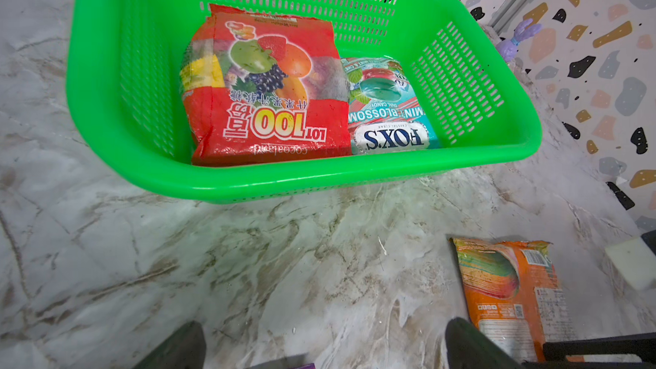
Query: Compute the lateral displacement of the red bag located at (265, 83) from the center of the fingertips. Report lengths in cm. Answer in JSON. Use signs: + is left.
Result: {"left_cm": 4.7}
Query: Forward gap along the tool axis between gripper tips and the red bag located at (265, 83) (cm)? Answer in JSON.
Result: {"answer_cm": 15.4}
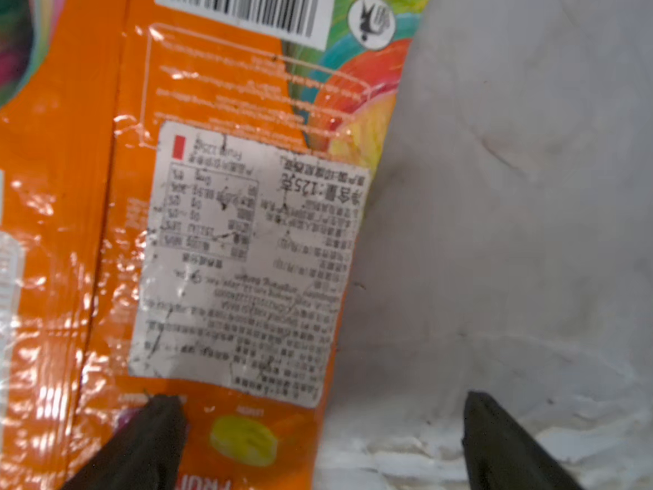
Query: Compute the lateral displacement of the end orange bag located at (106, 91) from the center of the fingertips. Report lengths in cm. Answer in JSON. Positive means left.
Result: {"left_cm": 4.7}
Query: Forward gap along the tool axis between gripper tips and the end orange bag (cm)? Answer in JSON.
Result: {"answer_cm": 1.8}
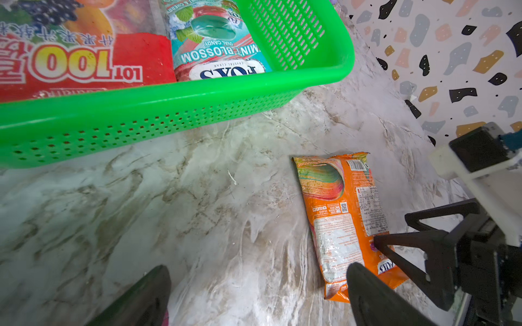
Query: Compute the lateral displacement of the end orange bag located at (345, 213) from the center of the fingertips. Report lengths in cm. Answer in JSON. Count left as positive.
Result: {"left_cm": -10.7}
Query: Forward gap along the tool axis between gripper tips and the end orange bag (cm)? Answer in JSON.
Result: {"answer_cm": 11.5}
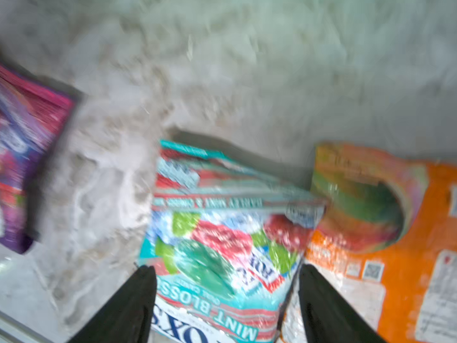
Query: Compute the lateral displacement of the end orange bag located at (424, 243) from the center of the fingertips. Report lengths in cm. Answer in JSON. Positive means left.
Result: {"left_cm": -12.1}
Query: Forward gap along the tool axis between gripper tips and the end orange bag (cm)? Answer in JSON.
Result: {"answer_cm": 3.4}
